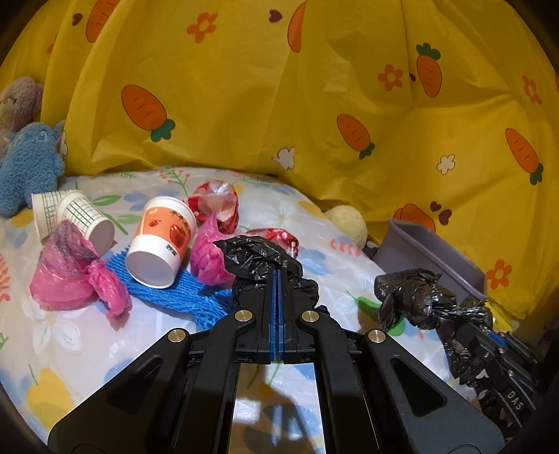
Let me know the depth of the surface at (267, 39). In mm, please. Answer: Estimated at 289mm.
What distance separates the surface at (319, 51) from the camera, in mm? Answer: The camera is 409mm from the surface at (319, 51).
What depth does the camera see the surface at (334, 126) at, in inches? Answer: I'd say 21.1in.
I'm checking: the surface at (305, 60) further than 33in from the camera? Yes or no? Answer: No
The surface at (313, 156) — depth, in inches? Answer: Estimated at 21.5in.
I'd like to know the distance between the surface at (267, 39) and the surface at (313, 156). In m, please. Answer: approx 0.328m
